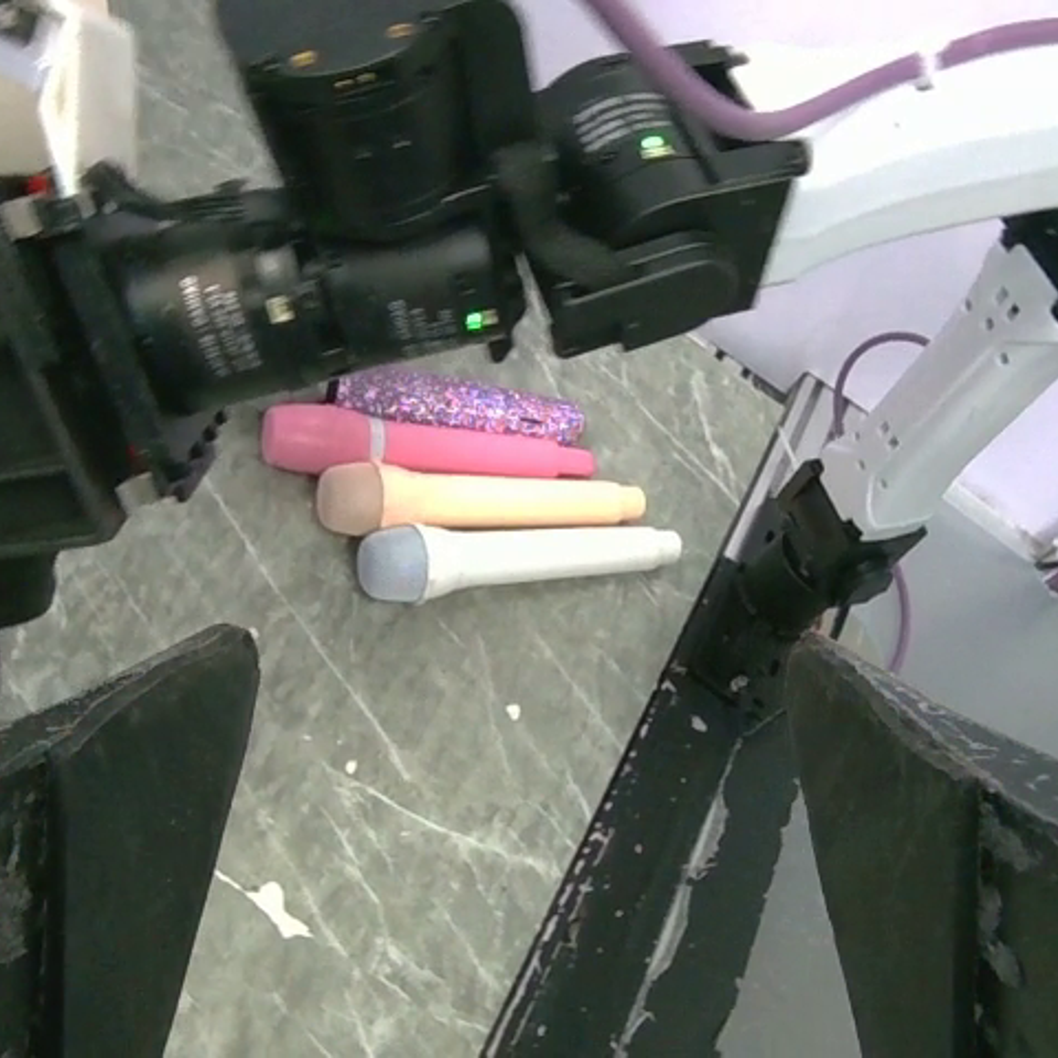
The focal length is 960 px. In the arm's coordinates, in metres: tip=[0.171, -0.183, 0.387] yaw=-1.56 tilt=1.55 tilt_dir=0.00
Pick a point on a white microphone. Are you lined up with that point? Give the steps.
White microphone: pixel (417, 560)
Spot straight below the gripper: (221, 1044)
Error right in the image ≈ 0.053 m
Error up in the image ≈ 0.250 m
Image right, in the arm's axes = (cos(yaw), sin(yaw)) = (cos(-1.56), sin(-1.56)) = (0.011, -1.000)
Image up, in the arm's axes = (-sin(yaw), cos(yaw)) = (1.000, 0.011)
Move = error right * image right + error up * image up = 0.053 * (0.011, -1.000) + 0.250 * (1.000, 0.011) = (0.251, -0.050) m
New position = tip + move = (0.171, -0.183) + (0.251, -0.050) = (0.422, -0.233) m
Length of the move = sqrt(0.251^2 + (-0.050)^2) = 0.256 m
Lined up (within 0.02 m)? 0.256 >= 0.02, so no
